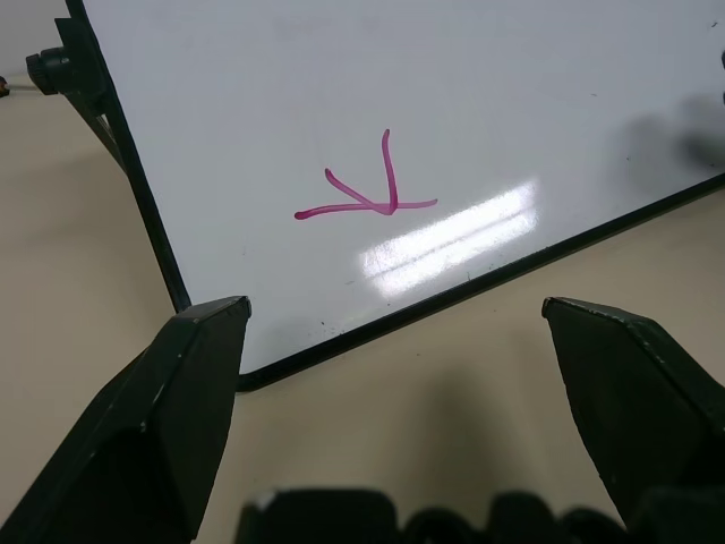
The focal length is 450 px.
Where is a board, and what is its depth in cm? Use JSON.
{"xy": [459, 178], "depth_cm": 15.9}
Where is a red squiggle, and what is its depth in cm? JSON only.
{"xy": [389, 209], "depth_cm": 15.2}
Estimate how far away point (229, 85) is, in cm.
15.3
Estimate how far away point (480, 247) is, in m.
0.151
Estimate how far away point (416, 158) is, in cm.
15.9
